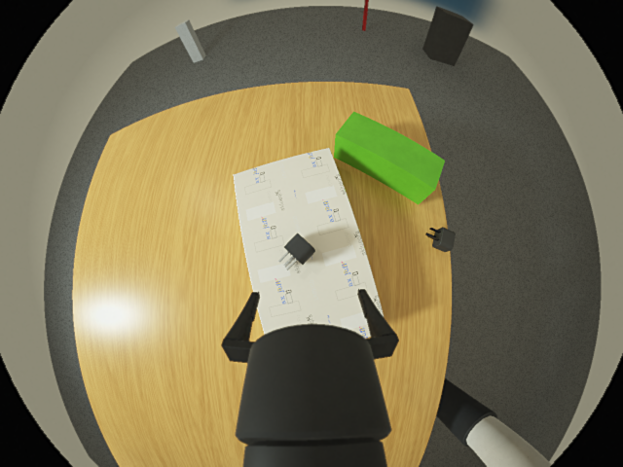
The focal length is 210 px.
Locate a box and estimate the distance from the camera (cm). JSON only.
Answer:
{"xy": [324, 223], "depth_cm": 25.4}

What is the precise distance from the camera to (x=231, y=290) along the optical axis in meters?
0.28

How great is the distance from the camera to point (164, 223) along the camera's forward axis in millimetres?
316

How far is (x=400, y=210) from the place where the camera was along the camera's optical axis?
0.30m

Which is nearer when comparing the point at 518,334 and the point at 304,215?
the point at 304,215

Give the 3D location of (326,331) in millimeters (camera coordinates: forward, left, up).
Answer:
(84, -7, -43)

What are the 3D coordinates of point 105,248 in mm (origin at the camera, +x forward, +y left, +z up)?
(315, 484, -35)

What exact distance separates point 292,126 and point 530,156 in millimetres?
2620

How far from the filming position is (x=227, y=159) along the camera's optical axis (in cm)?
33.7

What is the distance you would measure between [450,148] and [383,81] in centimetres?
85.4

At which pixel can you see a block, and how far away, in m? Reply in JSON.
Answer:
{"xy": [388, 157], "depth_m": 0.254}

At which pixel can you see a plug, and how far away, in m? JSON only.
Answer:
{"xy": [298, 251], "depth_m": 0.221}

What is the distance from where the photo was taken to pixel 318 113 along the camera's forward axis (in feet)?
1.15

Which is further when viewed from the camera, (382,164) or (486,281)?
(486,281)

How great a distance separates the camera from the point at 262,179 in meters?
0.27

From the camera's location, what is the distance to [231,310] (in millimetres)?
276

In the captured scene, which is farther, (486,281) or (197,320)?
(486,281)

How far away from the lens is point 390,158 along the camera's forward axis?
0.832ft

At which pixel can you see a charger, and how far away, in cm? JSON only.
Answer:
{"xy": [442, 238], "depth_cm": 25.6}

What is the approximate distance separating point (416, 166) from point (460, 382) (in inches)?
59.22

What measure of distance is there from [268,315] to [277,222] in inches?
4.57
